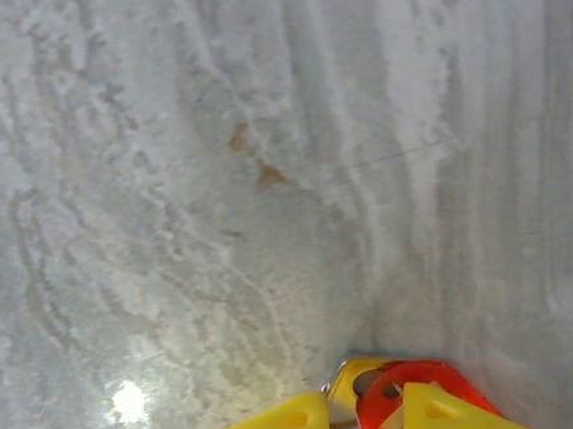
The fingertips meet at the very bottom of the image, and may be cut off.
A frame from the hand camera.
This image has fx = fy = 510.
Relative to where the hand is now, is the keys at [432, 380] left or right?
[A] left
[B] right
[B]
